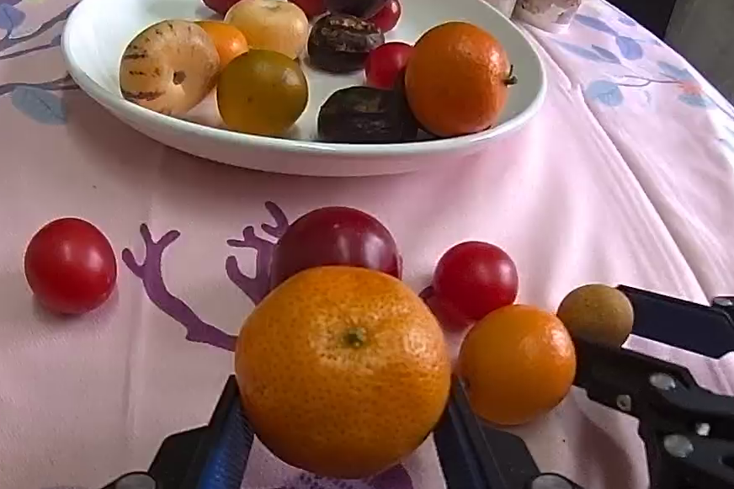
If you cropped rows off the bottom of the photo one at a time, which of the red tomato at pixel (71, 260) or the large orange at pixel (342, 367) would disappear first?
A. the red tomato B. the large orange
-> B
Is `depth(the red tomato at pixel (71, 260)) - depth(the large orange at pixel (342, 367))` positive or negative?
A. negative B. positive
-> B
Which direction should the small orange at pixel (515, 367) be nudged, left or right, to bring it sideways toward the red tomato at pixel (71, 260) in the picture?
A. right B. left
-> B
If you sort the small orange at pixel (515, 367) and the red tomato at pixel (71, 260) by negative x ascending, which is at index 0, the red tomato at pixel (71, 260) or the small orange at pixel (515, 367)?
A. the small orange B. the red tomato
-> A
